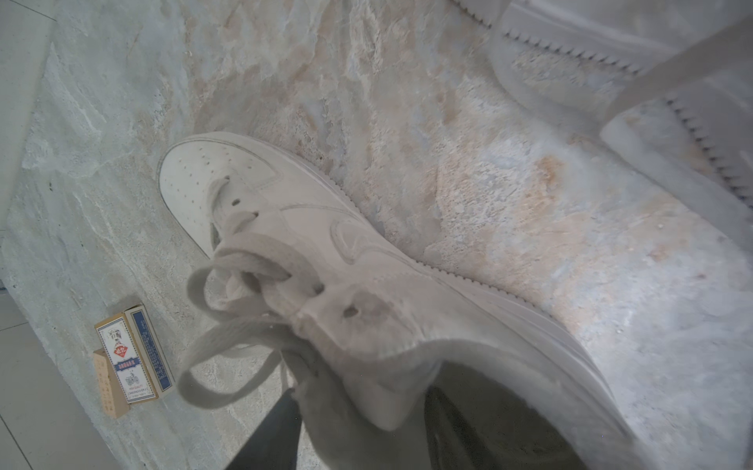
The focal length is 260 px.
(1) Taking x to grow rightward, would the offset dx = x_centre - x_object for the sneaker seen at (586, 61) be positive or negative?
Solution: negative
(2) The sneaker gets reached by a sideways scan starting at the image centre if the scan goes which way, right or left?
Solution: right
